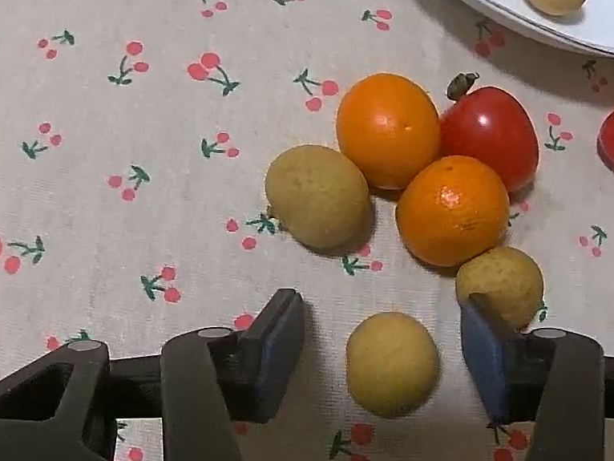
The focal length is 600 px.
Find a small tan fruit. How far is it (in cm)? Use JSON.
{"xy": [316, 189], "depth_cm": 16.8}
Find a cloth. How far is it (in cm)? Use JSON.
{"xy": [26, 143], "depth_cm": 17.2}
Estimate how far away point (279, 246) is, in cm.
18.2
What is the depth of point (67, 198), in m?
0.169
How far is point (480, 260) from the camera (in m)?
0.173
